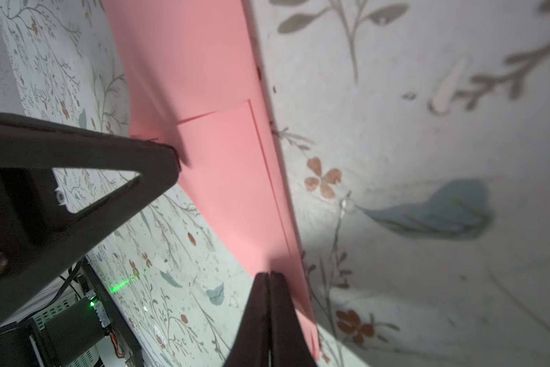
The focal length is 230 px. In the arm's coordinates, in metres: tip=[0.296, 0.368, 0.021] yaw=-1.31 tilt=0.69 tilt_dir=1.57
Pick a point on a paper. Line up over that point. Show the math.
Paper: pixel (214, 167)
Going straight down, the gripper lands at: (275, 279)
Offset right in the image ~ -0.030 m
Offset up in the image ~ 0.041 m
Image right, in the arm's axes = (cos(yaw), sin(yaw)) = (cos(-1.31), sin(-1.31)) = (0.258, -0.966)
Image up, in the arm's axes = (-sin(yaw), cos(yaw)) = (0.966, 0.258)
Move = offset right * image right + offset up * image up = -0.030 * (0.258, -0.966) + 0.041 * (0.966, 0.258) = (0.032, 0.040) m
New position = tip + move = (0.296, 0.368) + (0.032, 0.040) = (0.328, 0.408) m
Distance to move = sqrt(0.032**2 + 0.040**2) = 0.051 m
Lined up to begin with (within 0.02 m)? 0.051 >= 0.02, so no
